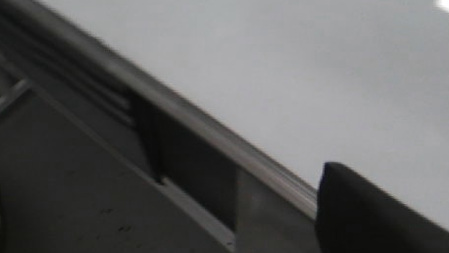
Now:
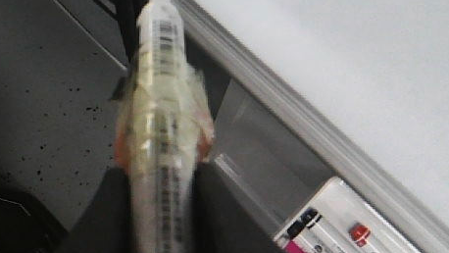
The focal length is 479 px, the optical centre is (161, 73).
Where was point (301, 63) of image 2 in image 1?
[278, 139]
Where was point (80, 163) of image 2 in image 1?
out of view
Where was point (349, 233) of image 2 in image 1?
out of view
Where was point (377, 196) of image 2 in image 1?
hidden
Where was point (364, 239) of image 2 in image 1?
out of view
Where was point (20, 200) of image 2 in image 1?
out of view
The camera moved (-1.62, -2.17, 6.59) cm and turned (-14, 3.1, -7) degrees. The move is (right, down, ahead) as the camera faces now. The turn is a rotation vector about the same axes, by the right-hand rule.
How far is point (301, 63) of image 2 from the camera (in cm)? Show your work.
Same point in image 1: (278, 139)
Lens distortion: small
With the camera's turn undone = (278, 139) rotated by (14, -3.1, 7) degrees = (248, 34)
Disparity in x = 248 − 301 = -53 px
Pixels from centre = 248 − 161 = 87 px
Depth = (focal length × move right − pixels from centre × move ahead) / disparity = (479 × (-1.62) − 87 × 6.59) / (-53) = (-775.98 − 573.33) / (-53) = -1349.31 / (-53) = 25.5 cm
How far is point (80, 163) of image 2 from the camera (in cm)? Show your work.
Same point in image 1: out of view, so can't triangulate
Depth by eye ≈ 109.3 cm
